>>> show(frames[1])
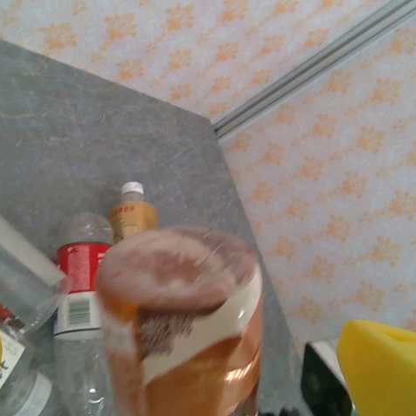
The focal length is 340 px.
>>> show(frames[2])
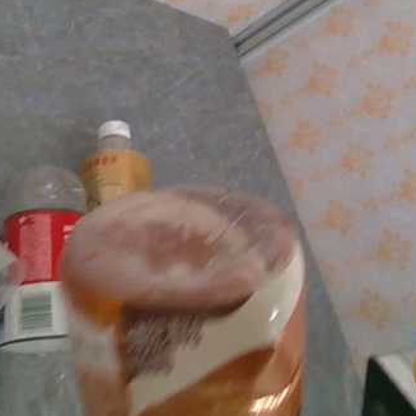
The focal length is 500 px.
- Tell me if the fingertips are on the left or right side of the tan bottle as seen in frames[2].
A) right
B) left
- A
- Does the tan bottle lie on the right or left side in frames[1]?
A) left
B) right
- A
